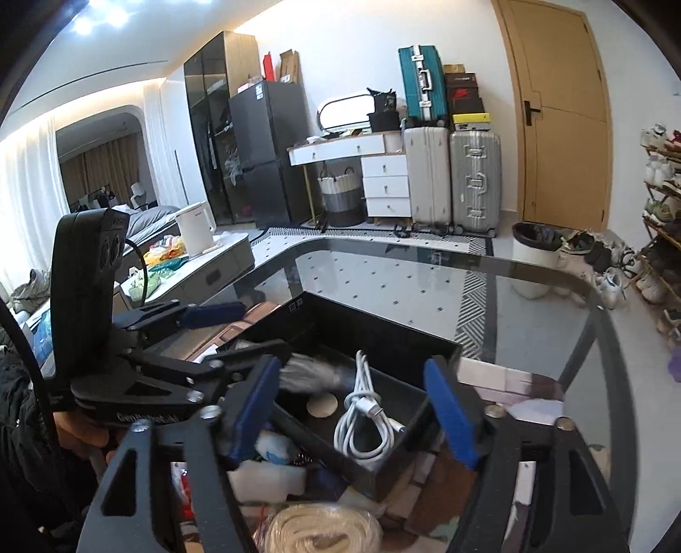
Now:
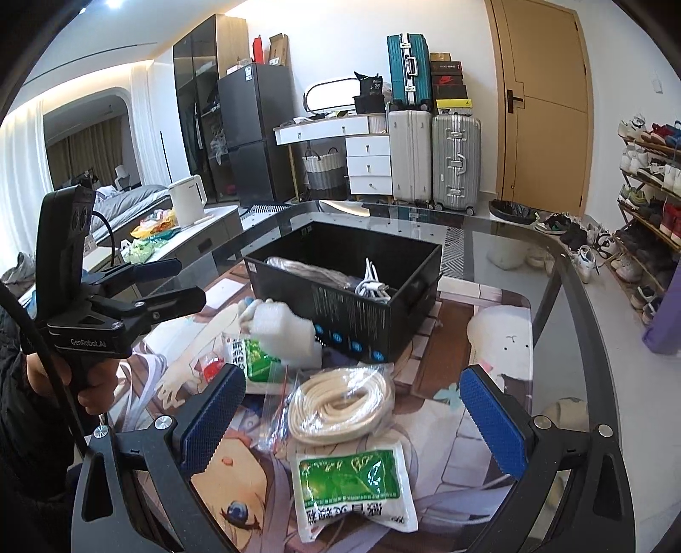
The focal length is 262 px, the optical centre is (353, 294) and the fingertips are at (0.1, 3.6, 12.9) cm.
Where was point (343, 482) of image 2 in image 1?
out of view
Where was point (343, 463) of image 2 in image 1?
out of view
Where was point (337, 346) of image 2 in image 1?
[324, 467]
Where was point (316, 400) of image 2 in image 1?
[293, 536]
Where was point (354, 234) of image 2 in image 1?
[352, 313]
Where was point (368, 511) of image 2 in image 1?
out of view
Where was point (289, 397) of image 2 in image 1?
[268, 521]
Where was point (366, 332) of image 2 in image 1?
[353, 475]
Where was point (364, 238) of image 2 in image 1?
[364, 319]
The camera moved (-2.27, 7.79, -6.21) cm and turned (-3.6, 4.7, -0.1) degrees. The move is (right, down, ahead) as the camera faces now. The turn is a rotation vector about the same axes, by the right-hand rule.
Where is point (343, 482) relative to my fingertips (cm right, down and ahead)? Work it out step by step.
Match in image 1: out of view, so can't triangulate
Depth by eye ~ 13.8 cm
Right of the camera ~ -0.7 cm
Down from the camera ~ 12.2 cm
Offset = (right, down, depth) - fingertips = (-0.7, 12.2, 13.8) - (0.1, 3.6, 12.9) = (-0.8, 8.6, 0.9) cm
Would the fingertips close on that exact spot? no
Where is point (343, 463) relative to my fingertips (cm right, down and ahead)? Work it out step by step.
Match in image 1: out of view, so can't triangulate
Depth by eye ~ 15.2 cm
Right of the camera ~ -0.7 cm
Down from the camera ~ 11.5 cm
Offset = (right, down, depth) - fingertips = (-0.7, 11.5, 15.2) - (0.1, 3.6, 12.9) = (-0.8, 7.9, 2.3) cm
Would the fingertips close on that exact spot? no
